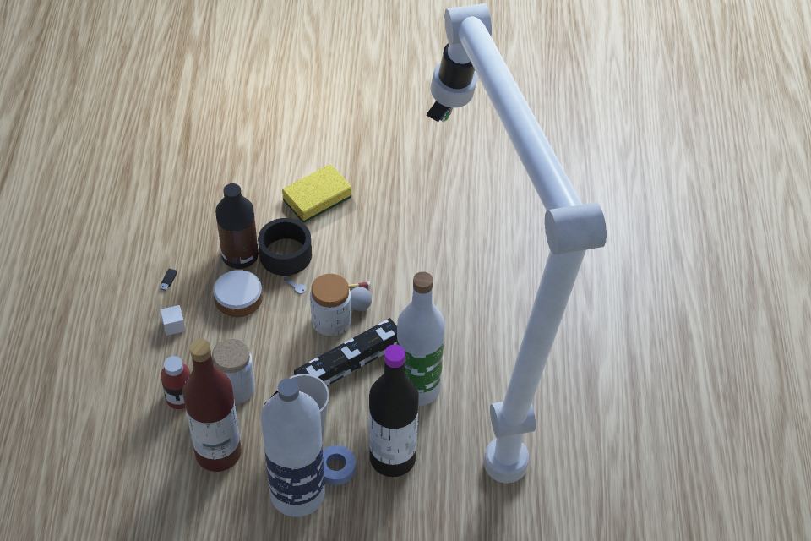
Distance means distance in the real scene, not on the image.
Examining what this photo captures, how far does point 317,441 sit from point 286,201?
25.85 inches

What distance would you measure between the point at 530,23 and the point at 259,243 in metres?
0.825

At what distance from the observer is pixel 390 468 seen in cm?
225.3

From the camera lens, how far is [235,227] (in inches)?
95.90

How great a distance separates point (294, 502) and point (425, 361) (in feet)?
1.000

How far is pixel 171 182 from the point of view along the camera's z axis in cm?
265.1

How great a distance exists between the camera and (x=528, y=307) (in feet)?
8.158

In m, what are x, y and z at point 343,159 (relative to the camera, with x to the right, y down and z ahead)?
(-0.119, -0.213, 2.694)

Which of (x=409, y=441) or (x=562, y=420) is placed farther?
(x=562, y=420)

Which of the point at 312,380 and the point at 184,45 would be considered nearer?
the point at 312,380

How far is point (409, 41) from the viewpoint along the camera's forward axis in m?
2.896

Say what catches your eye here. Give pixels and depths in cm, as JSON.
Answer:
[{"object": "sponge", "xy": [317, 193], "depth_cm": 259.9}]

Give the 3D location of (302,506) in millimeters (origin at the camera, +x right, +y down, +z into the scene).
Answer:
(-161, 371, 2204)

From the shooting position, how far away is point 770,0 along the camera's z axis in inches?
117.80

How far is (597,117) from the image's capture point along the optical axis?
277.4cm

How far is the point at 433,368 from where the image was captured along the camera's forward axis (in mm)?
2282

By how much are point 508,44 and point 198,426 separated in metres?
1.146

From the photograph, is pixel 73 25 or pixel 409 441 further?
pixel 73 25
